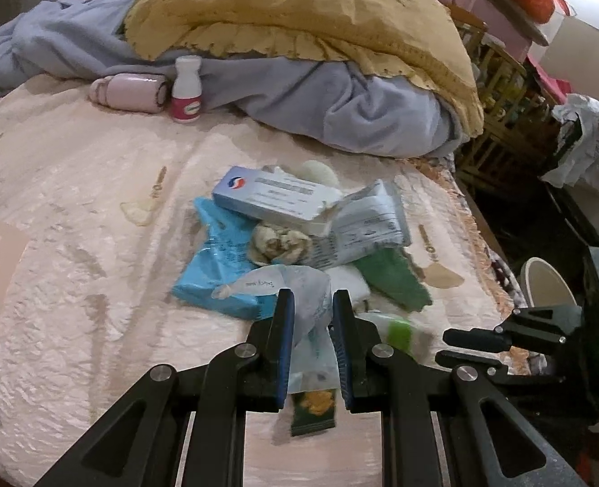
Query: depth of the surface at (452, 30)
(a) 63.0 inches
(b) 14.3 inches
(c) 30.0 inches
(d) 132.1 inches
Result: (b) 14.3 inches
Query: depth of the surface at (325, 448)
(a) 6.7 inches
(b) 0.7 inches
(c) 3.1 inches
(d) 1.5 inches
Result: (a) 6.7 inches
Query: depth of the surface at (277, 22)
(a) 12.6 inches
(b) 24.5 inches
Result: (a) 12.6 inches
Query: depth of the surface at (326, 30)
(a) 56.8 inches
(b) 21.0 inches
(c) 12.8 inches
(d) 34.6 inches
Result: (c) 12.8 inches
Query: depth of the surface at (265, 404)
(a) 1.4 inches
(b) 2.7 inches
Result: (b) 2.7 inches
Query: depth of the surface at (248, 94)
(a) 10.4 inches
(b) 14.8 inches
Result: (b) 14.8 inches
